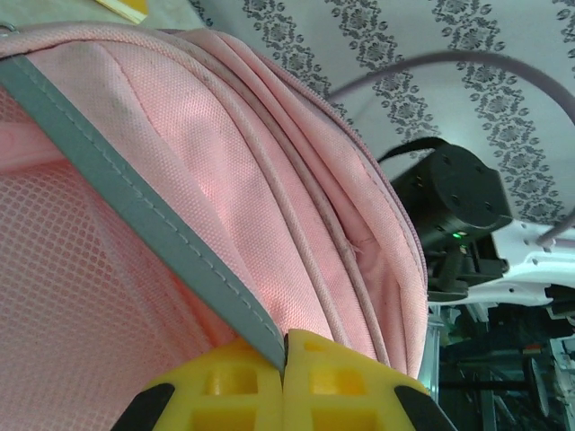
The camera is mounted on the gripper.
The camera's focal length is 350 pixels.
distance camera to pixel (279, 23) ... 62.3 centimetres.
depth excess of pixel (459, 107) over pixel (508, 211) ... 39.0 centimetres.
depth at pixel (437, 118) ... 63.2 centimetres.
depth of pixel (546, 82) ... 54.0 centimetres.
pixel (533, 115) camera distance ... 57.4 centimetres.
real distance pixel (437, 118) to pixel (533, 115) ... 14.6 centimetres.
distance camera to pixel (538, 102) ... 56.1 centimetres.
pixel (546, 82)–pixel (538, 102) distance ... 3.3 centimetres.
